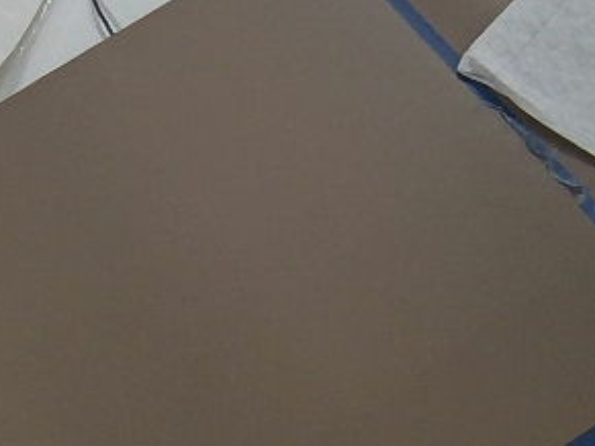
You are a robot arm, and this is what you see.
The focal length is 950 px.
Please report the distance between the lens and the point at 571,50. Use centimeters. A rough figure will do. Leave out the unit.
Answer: 64
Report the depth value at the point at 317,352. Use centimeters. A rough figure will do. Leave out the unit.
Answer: 56
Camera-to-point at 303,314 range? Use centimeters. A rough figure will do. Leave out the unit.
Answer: 57
